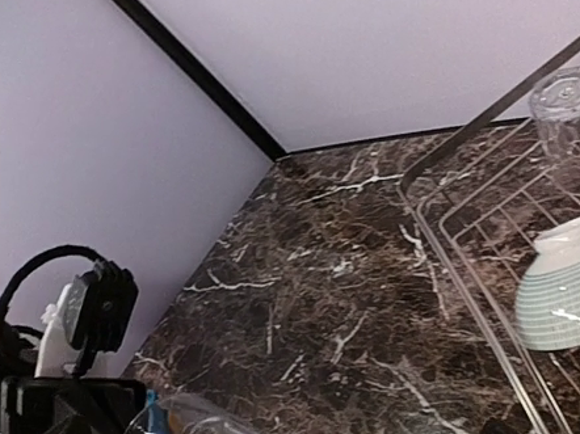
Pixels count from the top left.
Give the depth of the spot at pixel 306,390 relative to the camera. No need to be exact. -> It's roughly 46 cm from the lens.
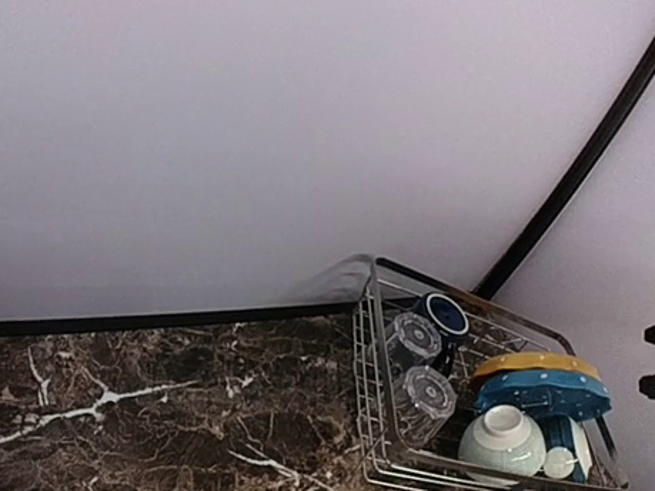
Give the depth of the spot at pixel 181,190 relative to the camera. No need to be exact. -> It's roughly 47 cm from the lens.
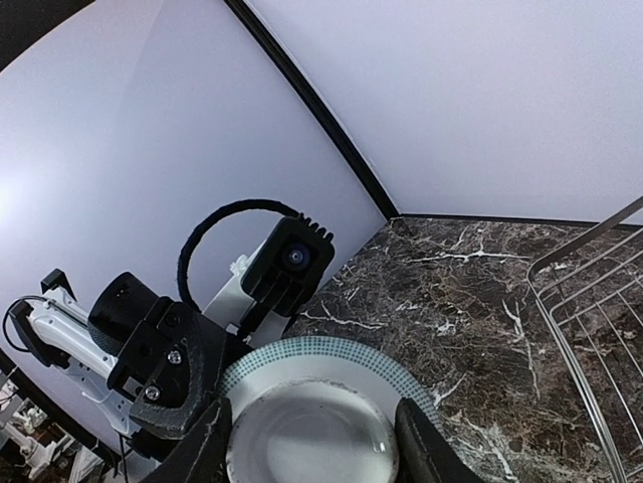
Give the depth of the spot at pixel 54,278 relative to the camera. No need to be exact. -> It's roughly 35 cm from the lens.
